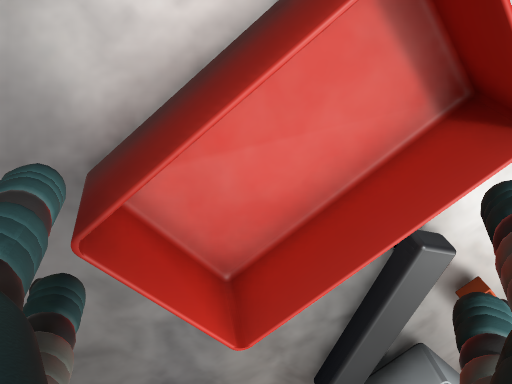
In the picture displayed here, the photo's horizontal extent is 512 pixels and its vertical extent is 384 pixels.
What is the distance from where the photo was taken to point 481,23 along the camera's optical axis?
27.8 cm

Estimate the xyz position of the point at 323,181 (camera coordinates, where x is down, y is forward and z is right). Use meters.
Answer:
(-0.010, 0.389, 0.062)

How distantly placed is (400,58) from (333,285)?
0.190 m

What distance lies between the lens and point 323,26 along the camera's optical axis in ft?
0.746

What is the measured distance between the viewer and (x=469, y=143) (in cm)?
34.1

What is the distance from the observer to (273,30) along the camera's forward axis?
10.43 inches

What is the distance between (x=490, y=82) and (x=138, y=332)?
1.329ft

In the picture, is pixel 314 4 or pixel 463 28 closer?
pixel 314 4

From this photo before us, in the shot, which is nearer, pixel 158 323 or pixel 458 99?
pixel 458 99

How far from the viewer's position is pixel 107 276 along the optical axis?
1.315 ft

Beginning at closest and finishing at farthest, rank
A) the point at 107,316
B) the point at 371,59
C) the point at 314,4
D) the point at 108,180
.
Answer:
the point at 314,4
the point at 108,180
the point at 371,59
the point at 107,316

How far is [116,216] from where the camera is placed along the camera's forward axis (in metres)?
0.337

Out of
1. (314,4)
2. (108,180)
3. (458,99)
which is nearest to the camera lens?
(314,4)

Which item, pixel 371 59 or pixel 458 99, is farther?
pixel 458 99

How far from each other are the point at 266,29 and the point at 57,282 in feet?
0.683

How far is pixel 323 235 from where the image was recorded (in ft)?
1.251

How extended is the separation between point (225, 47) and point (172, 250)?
0.179 m

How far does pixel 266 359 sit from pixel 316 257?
217 millimetres

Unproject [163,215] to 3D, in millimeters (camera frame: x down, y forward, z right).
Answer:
(21, 372, -81)

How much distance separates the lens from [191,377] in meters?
0.510

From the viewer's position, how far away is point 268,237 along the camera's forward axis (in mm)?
411

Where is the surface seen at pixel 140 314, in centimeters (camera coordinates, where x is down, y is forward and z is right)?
(12.6, 43.6, -11.9)

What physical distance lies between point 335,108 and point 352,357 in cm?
30.9
